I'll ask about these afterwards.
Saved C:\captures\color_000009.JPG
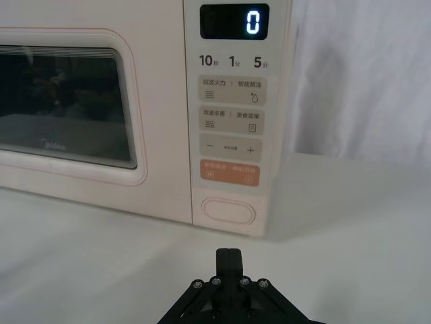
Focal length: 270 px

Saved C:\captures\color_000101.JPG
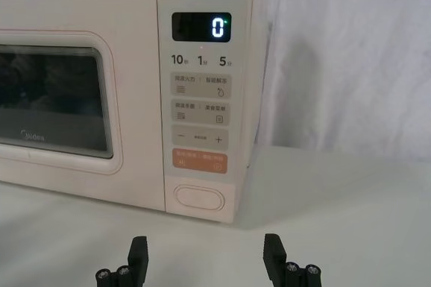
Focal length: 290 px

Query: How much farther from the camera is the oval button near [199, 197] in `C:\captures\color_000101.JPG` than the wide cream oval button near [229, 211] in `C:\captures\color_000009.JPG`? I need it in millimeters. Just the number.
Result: 48
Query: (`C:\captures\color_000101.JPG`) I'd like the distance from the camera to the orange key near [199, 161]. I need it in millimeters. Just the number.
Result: 308
